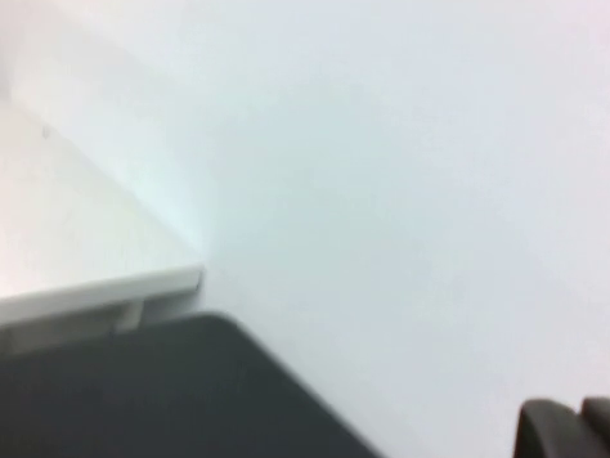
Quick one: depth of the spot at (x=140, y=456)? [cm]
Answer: Approximately 67.9 centimetres.
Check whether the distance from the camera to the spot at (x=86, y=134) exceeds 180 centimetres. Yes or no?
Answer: No.
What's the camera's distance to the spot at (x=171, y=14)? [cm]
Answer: Approximately 99.4 centimetres.
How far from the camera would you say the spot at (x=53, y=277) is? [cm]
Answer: Approximately 88.2 centimetres.
